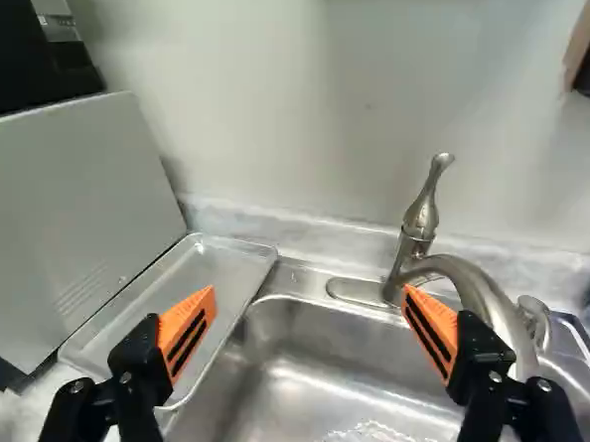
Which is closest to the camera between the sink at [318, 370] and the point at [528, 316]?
Looks like the point at [528, 316].
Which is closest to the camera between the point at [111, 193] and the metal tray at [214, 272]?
Looks like the point at [111, 193].
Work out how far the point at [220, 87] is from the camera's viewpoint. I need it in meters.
0.434 m from the camera.
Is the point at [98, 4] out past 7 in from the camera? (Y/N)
Y
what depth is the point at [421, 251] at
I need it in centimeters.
33.1 cm.
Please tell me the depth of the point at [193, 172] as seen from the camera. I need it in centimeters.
55.7 cm, roughly.
